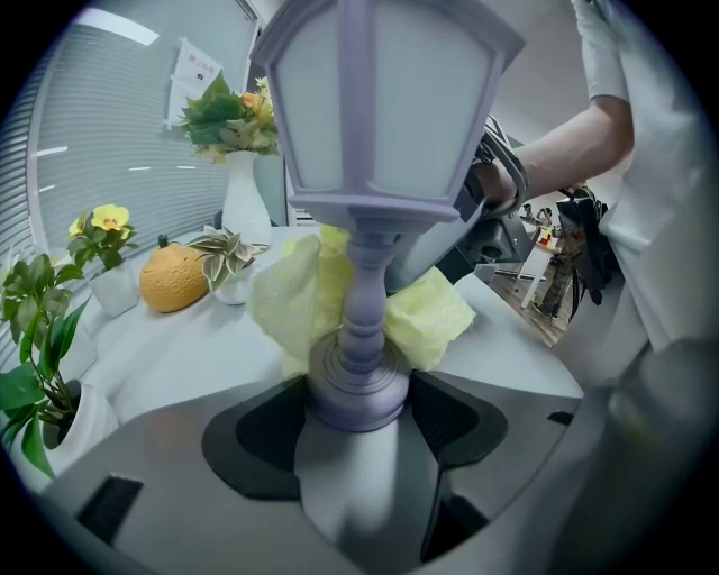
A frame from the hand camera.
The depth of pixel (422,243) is 8 centimeters.
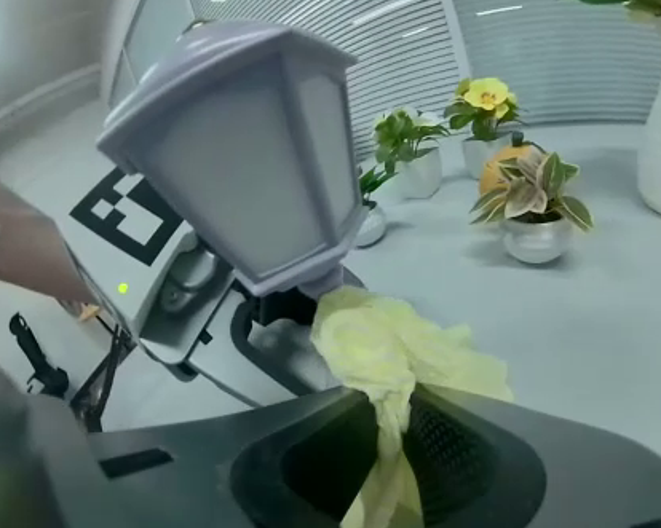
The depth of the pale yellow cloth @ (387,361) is 10 centimeters.
